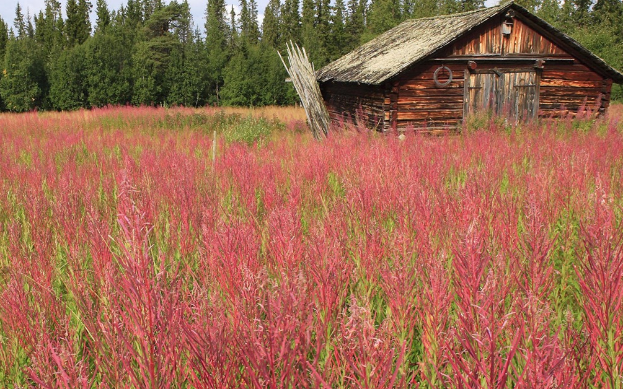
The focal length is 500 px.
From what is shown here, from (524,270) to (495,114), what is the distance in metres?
13.0

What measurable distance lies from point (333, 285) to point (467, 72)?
1359cm

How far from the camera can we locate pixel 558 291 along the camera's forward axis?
2745mm

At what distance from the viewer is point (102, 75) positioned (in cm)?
3634

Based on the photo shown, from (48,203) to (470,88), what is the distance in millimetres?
12502

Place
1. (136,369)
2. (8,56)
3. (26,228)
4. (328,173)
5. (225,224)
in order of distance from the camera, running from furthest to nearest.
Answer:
(8,56) > (328,173) > (26,228) > (225,224) > (136,369)

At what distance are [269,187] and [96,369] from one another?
7.88 ft

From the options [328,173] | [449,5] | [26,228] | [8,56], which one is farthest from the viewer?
[449,5]

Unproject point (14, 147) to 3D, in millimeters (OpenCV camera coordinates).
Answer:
(-5176, -820, 8894)

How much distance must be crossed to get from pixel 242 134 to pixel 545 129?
6.51 metres

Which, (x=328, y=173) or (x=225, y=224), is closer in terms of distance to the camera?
(x=225, y=224)

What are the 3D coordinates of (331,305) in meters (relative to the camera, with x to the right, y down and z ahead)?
(0.08, 0.46, 2.08)

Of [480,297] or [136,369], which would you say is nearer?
[480,297]

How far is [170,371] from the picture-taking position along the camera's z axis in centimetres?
142

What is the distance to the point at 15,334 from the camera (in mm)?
2285

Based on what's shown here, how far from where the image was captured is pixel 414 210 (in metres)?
3.47

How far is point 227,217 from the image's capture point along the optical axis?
3808 mm

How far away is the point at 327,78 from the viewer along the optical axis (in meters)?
18.5

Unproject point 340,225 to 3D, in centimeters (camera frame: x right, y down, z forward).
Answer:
(20, 21, 335)

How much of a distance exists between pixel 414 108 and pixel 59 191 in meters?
11.0

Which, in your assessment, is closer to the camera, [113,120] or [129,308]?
[129,308]

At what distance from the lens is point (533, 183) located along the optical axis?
4.44m

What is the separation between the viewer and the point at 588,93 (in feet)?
49.7
